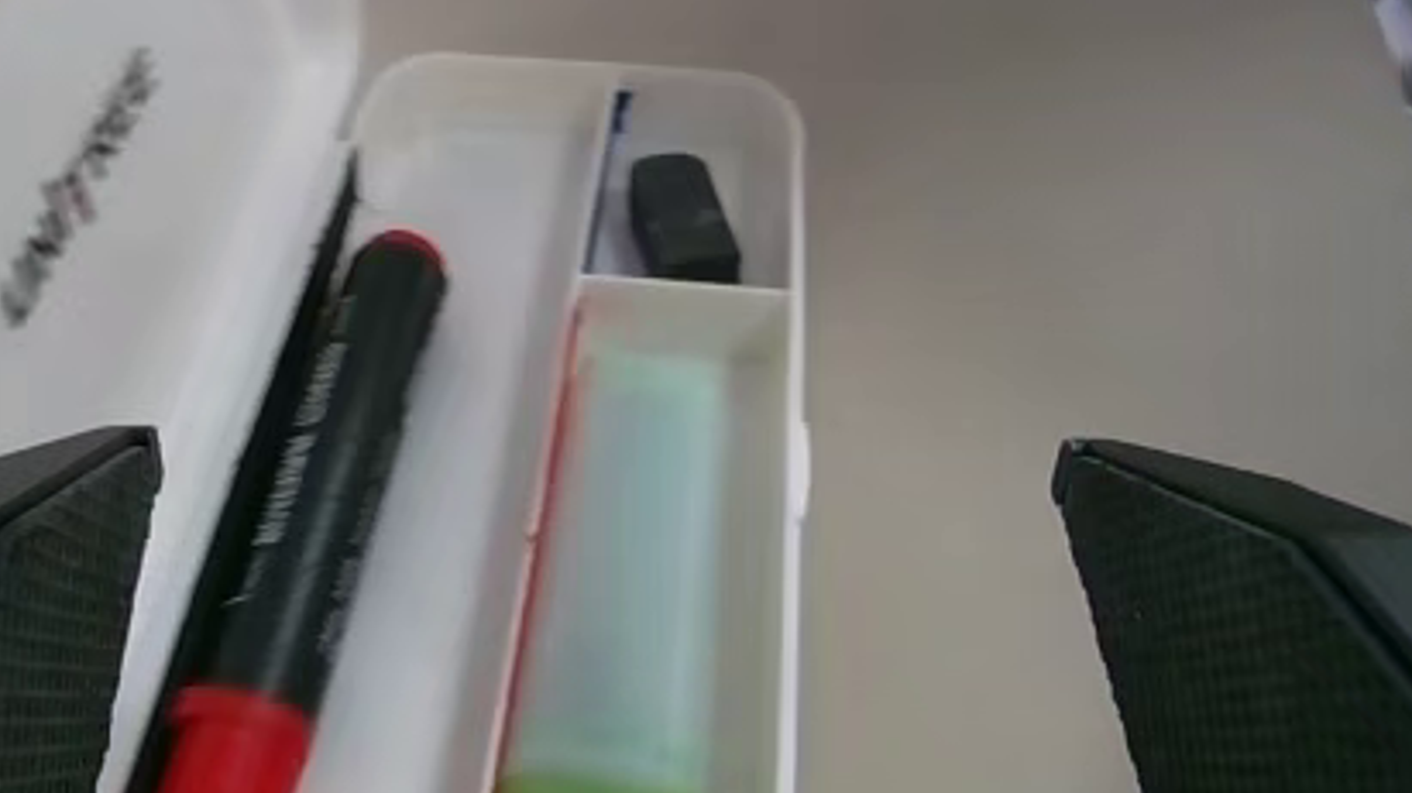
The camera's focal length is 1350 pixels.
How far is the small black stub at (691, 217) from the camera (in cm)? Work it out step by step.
Real size ≈ 1.6 cm
Edge pixels: (630, 217), (726, 217)
Size in the image = 726 - 630 = 96 px
Distance = focal length × real size / size in the image = 1350 × 1.6 / 96 = 22.5 cm
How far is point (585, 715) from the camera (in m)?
0.164
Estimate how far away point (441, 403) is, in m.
0.206
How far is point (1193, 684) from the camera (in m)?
0.082
